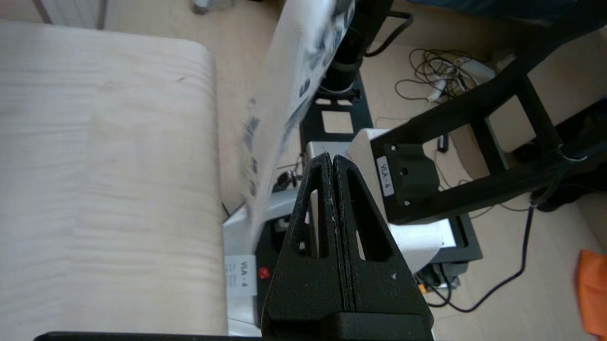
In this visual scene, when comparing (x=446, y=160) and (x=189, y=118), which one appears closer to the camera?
(x=189, y=118)

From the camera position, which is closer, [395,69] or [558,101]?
[558,101]

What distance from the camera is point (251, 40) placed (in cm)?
148.1

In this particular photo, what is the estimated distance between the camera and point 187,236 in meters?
0.308

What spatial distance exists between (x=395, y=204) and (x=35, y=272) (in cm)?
31.6

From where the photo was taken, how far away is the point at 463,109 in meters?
0.276

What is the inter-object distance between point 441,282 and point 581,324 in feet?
4.277

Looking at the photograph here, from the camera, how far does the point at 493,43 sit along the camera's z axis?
1.736 meters

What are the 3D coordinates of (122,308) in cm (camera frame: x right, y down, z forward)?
(-15.6, 11.3, 26.1)

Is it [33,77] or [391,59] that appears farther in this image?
[391,59]

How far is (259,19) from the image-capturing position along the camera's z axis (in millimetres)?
1559

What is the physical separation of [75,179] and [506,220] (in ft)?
5.414

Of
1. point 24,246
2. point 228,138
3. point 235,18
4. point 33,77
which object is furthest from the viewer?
point 235,18

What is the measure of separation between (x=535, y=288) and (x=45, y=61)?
1729 mm

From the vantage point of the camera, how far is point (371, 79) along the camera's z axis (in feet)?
5.226

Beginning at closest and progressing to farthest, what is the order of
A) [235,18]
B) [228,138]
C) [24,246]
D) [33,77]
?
[24,246], [33,77], [228,138], [235,18]

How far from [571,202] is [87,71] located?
2108 mm

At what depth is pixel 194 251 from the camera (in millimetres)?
304

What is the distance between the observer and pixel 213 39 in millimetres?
1411

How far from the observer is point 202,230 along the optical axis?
0.316 m

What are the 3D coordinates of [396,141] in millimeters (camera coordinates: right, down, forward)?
(93, -34, 315)

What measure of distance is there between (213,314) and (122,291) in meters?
0.082

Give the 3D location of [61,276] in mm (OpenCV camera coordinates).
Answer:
(-207, 86, 259)
